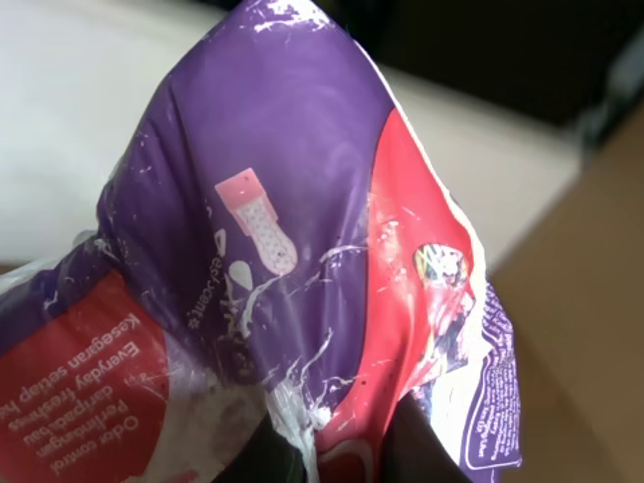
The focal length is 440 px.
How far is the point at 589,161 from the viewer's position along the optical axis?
34.47 inches

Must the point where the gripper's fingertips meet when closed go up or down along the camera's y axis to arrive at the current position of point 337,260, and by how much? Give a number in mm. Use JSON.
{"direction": "up", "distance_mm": 30}

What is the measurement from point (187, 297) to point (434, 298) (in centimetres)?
5.3

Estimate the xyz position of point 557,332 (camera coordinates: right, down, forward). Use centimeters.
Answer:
(51.6, 19.8, 93.1)

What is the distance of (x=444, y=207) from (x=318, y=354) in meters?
0.041

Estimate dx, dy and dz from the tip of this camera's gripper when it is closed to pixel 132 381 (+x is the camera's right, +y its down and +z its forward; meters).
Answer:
(-0.046, -0.002, 0.006)

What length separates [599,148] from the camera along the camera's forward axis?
856 millimetres

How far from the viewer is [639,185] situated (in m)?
0.787

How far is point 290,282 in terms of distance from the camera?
0.266 ft

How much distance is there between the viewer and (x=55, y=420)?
0.102 meters

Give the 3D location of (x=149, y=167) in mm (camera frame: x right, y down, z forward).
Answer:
(-37, -16, 94)

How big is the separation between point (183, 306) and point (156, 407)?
2.6 cm

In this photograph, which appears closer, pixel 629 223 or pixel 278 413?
pixel 278 413

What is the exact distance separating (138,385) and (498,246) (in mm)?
1017

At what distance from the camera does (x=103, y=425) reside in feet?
0.336

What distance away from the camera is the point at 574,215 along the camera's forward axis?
0.902 meters

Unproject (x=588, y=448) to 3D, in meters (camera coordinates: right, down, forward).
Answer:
(0.519, 0.404, 0.821)

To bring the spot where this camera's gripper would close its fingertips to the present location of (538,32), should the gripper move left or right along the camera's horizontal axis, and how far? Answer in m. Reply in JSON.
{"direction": "right", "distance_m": 0.320}

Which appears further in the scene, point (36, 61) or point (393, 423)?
point (36, 61)

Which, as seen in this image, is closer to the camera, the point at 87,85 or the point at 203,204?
the point at 203,204

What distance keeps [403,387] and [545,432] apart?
2.948 feet

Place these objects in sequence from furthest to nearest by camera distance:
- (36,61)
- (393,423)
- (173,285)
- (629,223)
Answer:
(629,223), (36,61), (173,285), (393,423)

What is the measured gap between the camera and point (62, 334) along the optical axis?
0.100m

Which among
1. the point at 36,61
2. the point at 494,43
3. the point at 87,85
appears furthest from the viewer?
the point at 494,43

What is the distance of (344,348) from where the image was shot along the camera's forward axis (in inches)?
3.05

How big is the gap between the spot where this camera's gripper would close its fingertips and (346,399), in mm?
20

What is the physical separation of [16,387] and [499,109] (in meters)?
0.751
